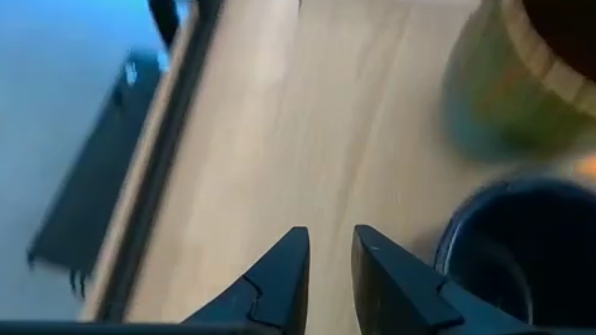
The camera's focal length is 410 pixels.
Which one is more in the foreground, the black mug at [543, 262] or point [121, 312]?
the black mug at [543, 262]
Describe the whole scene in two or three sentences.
A light wooden tabletop fills much of the view, with an olive-brown cup at the upper right and a dark, nearly black cup at the lower right. Two dark gripper fingers reach in from the bottom edge. To the left, past the table's dark edge, is a blurry bluish-grey area with a long dark object in it.
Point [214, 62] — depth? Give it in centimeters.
about 44.6 cm
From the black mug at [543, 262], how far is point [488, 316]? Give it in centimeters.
about 19.6 cm
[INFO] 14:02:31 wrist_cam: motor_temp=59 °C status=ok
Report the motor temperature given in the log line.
59 °C
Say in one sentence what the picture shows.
A blurry close-up shows a gripper's two dark fingers over a light wooden table with an olive-brown cup and a dark cup on the right.
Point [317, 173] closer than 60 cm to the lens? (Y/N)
Y
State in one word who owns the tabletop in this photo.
Unknown
